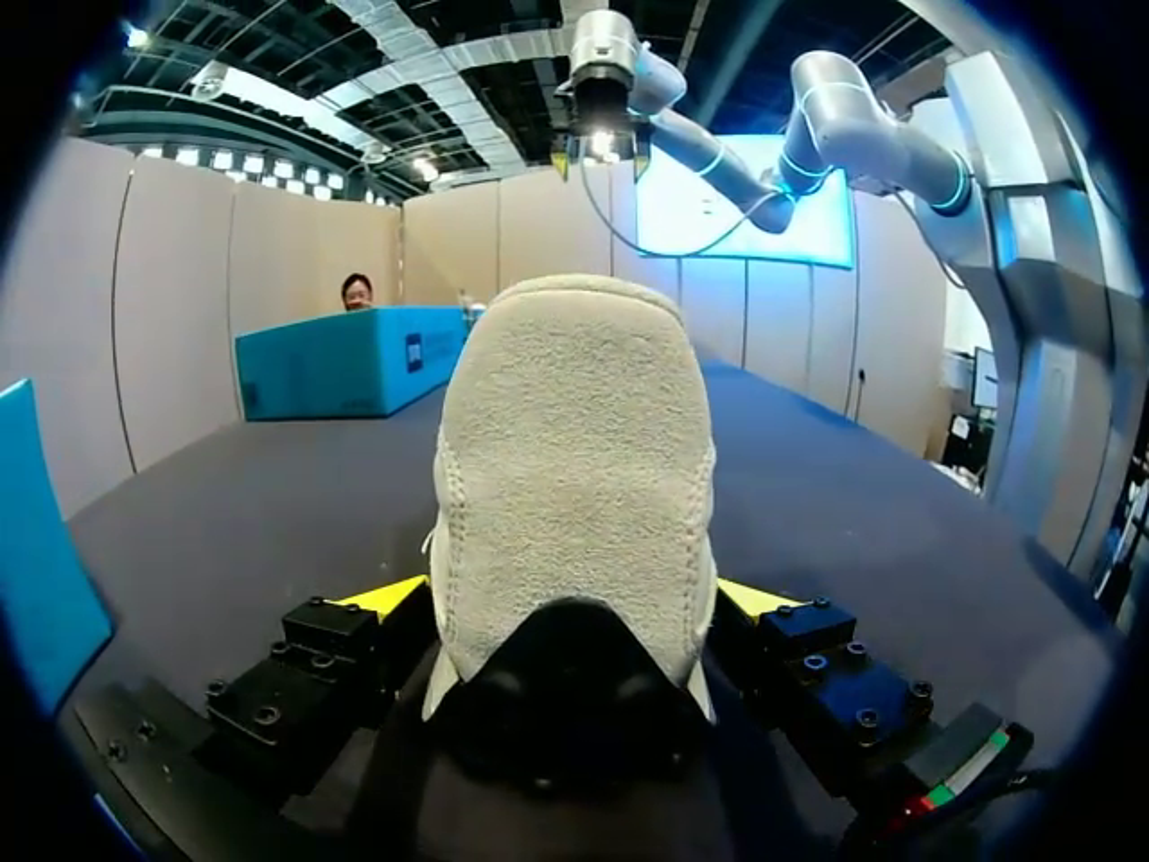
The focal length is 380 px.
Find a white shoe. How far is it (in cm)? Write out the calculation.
Position in the image: (577, 453)
Endpoints: (437, 494), (712, 502)
Apparent size = √((712 − 437)² + (502 − 494)²) = 275 px
Real size ≈ 5.1 cm
Distance from the camera = focal length × real size ÷ apparent size = 380 × 5.1 ÷ 275 = 7.0 cm
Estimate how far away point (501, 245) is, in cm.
226.6
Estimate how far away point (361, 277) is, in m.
1.818
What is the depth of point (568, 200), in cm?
205.8
